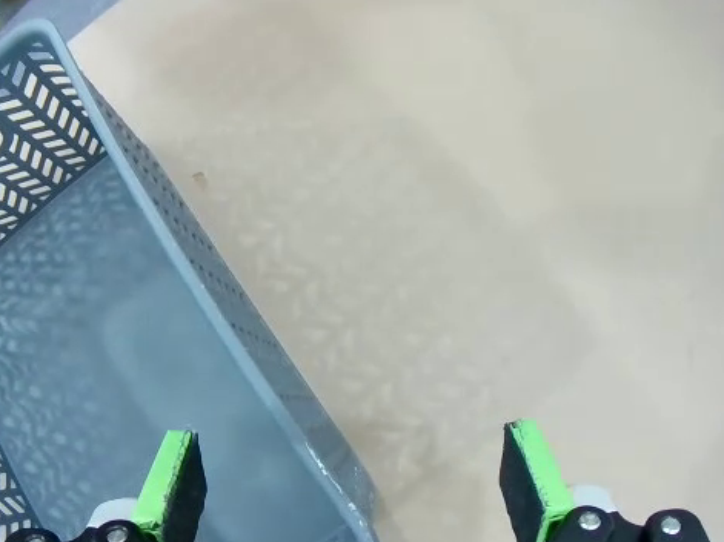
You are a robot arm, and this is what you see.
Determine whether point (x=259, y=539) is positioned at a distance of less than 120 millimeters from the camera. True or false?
false
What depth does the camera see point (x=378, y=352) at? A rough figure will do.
approximately 302 millimeters
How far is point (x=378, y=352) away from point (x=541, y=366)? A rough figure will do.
approximately 90 millimeters
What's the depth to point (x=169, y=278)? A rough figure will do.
approximately 320 millimeters
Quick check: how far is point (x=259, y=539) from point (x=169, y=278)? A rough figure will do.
approximately 161 millimeters
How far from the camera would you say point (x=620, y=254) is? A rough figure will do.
approximately 299 millimeters
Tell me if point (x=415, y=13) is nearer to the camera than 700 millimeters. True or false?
true
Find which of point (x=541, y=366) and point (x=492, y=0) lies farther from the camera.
point (x=492, y=0)
